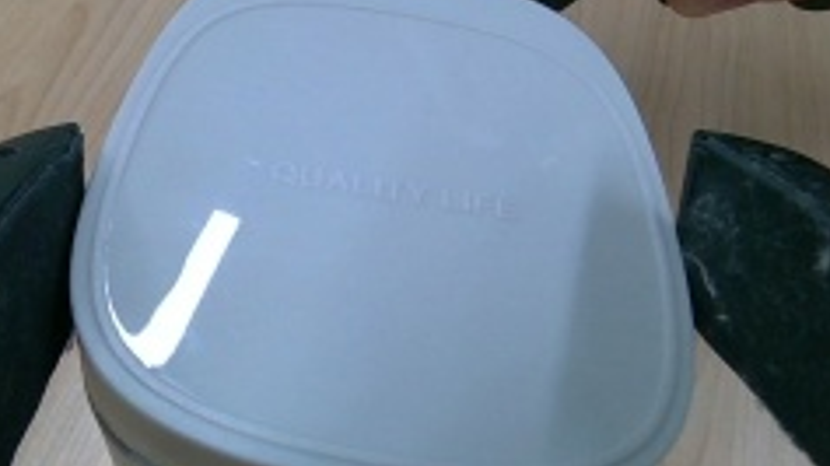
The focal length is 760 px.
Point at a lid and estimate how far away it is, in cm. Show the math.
Pixel: (383, 313)
Edges: (93, 189), (688, 308)
Size in the image = √((688 − 93)² + (308 − 189)²) = 607 px
Actual size ≈ 6.9 cm
Distance from the camera = focal length × actual size / size in the image = 760 × 6.9 / 607 = 8.6 cm
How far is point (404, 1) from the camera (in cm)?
10.6
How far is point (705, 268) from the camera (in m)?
0.093
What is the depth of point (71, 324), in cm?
9.2
